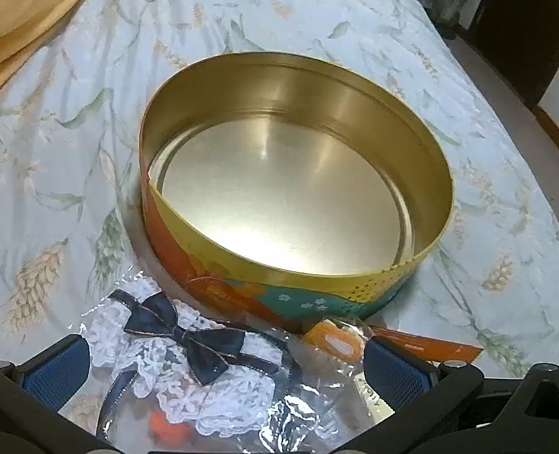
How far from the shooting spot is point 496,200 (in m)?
0.502

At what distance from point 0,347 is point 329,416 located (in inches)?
9.60

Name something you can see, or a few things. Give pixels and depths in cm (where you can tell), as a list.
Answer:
- dark satin bow (187,338): 27.6 cm
- bed (6,197): 33.5 cm
- crinkly clear plastic packet (232,389)
- wrapped orange snack (337,341): 29.1 cm
- flat orange card (441,346): 27.3 cm

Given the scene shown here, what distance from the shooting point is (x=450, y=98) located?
635 millimetres

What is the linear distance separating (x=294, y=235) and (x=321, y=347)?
0.424 feet

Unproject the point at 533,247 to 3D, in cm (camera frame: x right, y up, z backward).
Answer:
(32.7, -2.4, -46.9)

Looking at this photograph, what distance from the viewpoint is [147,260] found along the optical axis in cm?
34.5

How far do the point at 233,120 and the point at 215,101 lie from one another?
0.036 metres

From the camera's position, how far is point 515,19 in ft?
7.380

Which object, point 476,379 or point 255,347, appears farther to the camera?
point 255,347

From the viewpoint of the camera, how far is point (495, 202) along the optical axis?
1.634 ft

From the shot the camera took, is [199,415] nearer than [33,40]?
Yes

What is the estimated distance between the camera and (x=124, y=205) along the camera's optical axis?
1.210 feet

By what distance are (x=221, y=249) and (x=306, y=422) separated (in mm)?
127

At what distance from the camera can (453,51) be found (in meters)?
2.541

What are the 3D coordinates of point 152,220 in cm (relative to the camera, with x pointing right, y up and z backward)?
(-10.0, 0.5, -32.4)

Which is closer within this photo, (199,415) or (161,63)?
(199,415)

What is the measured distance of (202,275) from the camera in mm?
310
